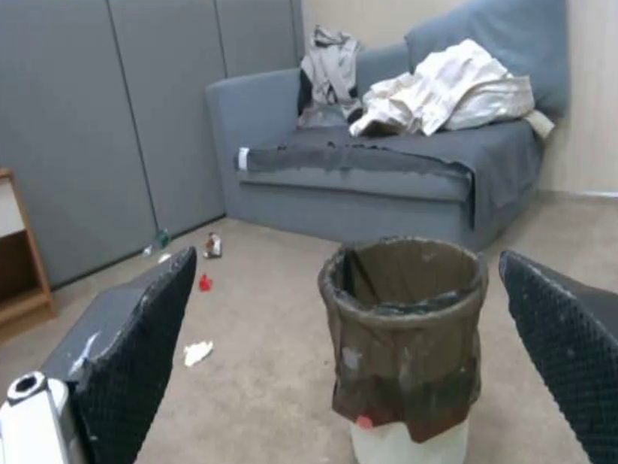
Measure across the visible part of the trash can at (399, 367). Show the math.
Real size: about 20.9 cm
Opposite edges: (335, 367), (479, 367)
Size in pixels = 479 - 335 = 144 px
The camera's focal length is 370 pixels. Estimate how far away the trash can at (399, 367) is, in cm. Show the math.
Distance from the camera = focal length * real size / size in pixels = 370 * 20.9 / 144 = 53.7 cm
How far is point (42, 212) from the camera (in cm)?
163.2
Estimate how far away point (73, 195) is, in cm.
170.7
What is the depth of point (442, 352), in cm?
48.5
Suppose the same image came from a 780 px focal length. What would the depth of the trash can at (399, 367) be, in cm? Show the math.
Distance from the camera = focal length * real size / size in pixels = 780 * 20.9 / 144 = 113.2 cm
